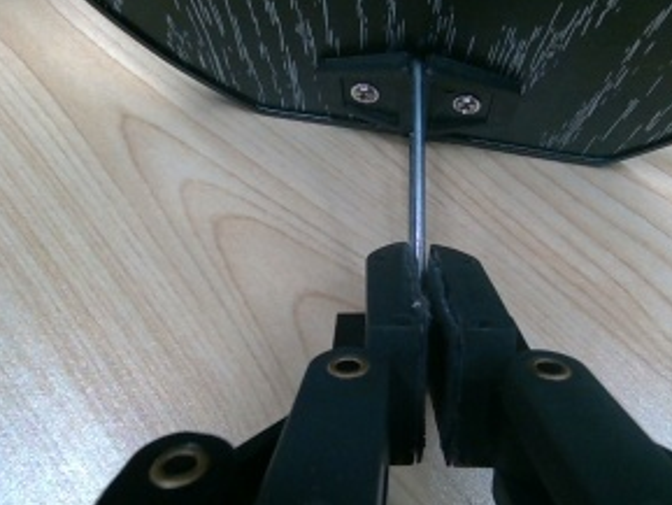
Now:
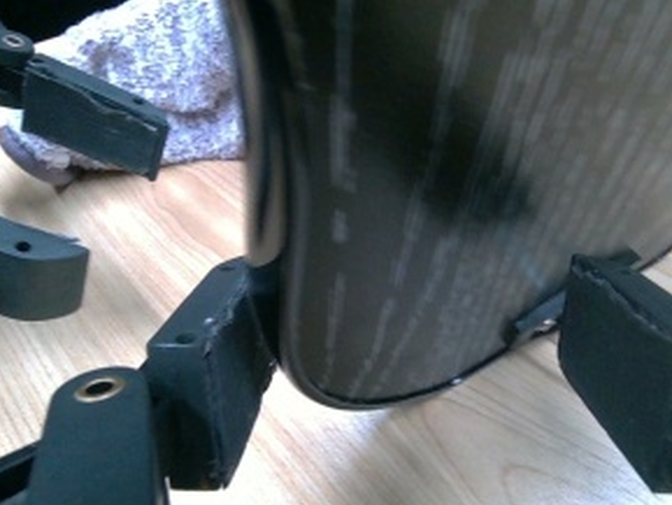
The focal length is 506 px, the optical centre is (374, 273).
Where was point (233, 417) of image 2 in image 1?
on the gripper
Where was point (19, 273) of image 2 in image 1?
out of view
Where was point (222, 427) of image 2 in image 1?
on the gripper
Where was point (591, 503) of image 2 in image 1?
hidden
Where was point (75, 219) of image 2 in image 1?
out of view
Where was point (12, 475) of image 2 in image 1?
on the gripper
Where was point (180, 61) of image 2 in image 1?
out of view
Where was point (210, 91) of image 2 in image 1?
out of view
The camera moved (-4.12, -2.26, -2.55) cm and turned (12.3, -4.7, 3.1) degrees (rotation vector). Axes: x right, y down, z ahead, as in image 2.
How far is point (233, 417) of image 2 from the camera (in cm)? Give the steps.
Same point in image 1: it moves with the camera, so can't triangulate
Estimated depth ≈ 7.7 cm
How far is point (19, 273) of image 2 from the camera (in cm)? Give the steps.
Same point in image 1: out of view, so can't triangulate
Estimated depth ≈ 10.6 cm
